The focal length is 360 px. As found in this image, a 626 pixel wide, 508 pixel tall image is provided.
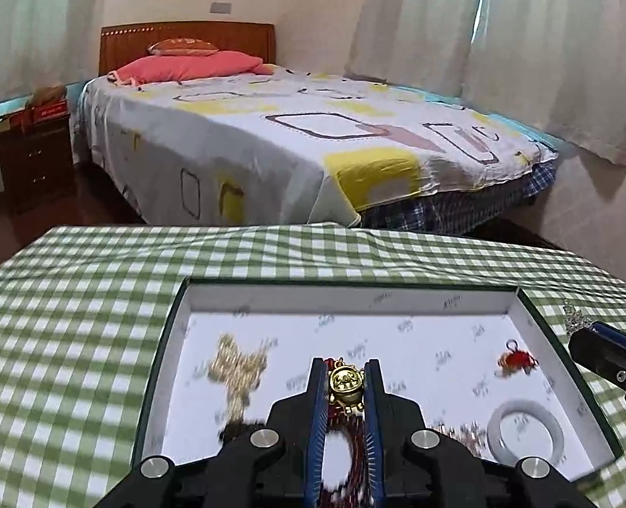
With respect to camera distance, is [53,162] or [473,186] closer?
[473,186]

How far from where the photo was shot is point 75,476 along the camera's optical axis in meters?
0.160

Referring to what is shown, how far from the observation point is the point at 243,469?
6.2 cm

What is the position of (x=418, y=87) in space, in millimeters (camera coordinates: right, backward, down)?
(535, -1694, -896)

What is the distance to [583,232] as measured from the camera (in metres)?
1.343

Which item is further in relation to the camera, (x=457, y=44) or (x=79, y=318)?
(x=457, y=44)

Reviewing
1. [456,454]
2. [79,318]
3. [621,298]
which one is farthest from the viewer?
[621,298]

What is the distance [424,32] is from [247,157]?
60.41 inches

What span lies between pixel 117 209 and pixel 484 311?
5.481ft

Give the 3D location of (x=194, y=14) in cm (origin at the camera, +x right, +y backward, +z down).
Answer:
(-86.2, -197.7, -168.3)

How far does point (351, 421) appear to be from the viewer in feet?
0.727

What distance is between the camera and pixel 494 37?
1.302 meters

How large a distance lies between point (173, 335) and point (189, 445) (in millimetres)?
86

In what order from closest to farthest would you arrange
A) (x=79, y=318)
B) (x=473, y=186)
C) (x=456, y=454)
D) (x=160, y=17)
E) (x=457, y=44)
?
(x=456, y=454), (x=79, y=318), (x=473, y=186), (x=457, y=44), (x=160, y=17)

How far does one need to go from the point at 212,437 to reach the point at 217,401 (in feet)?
0.097

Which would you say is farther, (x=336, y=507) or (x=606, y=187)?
(x=606, y=187)

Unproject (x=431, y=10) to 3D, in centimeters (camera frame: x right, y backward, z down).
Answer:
(56.7, -145.7, -128.2)

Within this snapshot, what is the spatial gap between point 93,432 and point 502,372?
0.332 meters

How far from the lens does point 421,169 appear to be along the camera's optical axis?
0.610 m

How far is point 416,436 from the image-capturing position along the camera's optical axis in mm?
70

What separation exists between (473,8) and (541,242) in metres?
1.247

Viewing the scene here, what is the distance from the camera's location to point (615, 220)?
1.201m

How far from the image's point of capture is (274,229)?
0.451m
